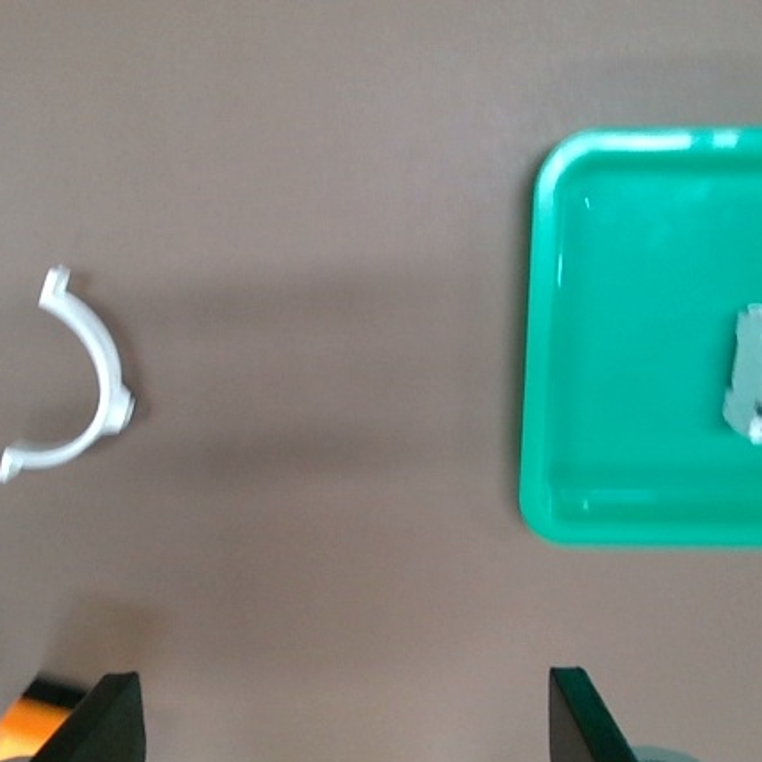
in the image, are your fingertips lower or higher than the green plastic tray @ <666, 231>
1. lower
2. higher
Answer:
1
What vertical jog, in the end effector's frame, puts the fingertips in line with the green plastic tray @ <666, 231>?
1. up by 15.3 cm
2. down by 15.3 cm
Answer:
1
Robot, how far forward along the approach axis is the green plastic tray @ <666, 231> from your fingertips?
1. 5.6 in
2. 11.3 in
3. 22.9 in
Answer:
2
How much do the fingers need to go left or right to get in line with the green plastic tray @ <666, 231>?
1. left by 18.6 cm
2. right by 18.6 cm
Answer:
2
